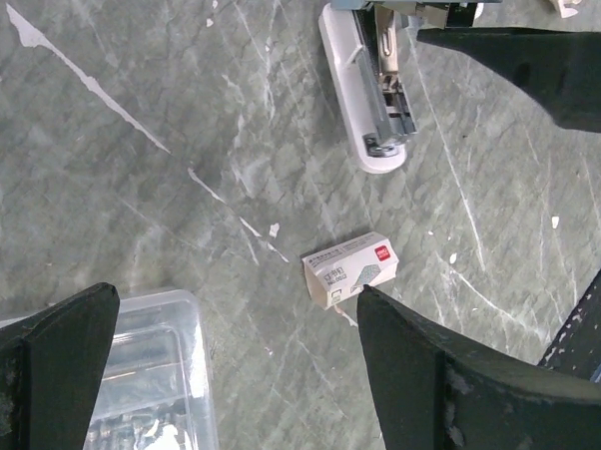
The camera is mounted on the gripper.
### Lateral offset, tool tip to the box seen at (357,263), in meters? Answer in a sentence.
The sideways correction needed to align the end effector with the box seen at (357,263) is 0.069 metres to the right.

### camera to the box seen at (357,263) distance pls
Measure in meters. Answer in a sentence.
Measured from the camera, the box seen at (357,263) is 0.259 metres away.

